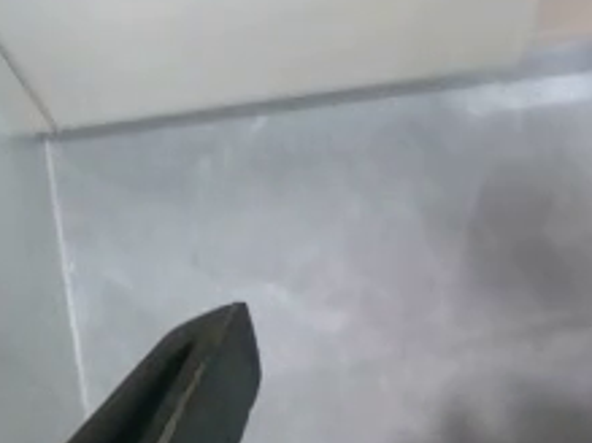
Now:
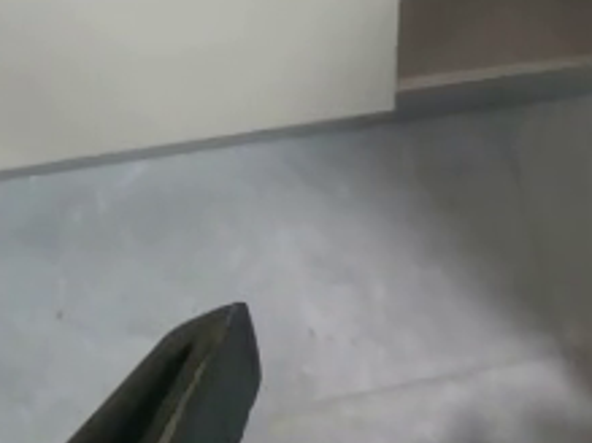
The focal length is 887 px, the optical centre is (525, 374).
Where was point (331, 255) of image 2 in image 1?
[447, 207]
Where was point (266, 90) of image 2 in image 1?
[417, 38]
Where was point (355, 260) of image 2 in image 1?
[470, 212]
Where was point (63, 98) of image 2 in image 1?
[235, 41]
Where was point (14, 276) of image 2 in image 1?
[149, 223]
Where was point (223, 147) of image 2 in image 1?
[343, 100]
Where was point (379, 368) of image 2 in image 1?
[495, 317]
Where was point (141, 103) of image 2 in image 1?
[303, 49]
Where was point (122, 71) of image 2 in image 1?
[296, 15]
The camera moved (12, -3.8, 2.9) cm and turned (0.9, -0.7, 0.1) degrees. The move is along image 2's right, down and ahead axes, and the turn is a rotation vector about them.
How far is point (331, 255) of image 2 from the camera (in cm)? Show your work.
In image 1: (447, 207)
Lens distortion: small
Corrected for the turn = (447, 207) rotated by (-0.9, 0.7, -0.1) degrees = (458, 222)
Disparity in x = 458 − 331 = 127 px
Pixels from centre = 458 − 525 = -67 px
Depth = (focal length × move right − pixels from centre × move ahead) / disparity = (887 × 12 − (-67) × 2.9) / 127 = (10644 − (-194.3)) / 127 = 10838.3 / 127 = 85.3 cm
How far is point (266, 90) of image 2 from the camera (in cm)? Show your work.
In image 1: (417, 38)
Lens distortion: small
Corrected for the turn = (417, 38) rotated by (-0.9, 0.7, -0.1) degrees = (428, 54)
Disparity in x = 428 − 266 = 162 px
Pixels from centre = 428 − 525 = -97 px
Depth = (focal length × move right − pixels from centre × move ahead) / disparity = (887 × 12 − (-97) × 2.9) / 162 = (10644 − (-281.3)) / 162 = 10925.3 / 162 = 67.4 cm
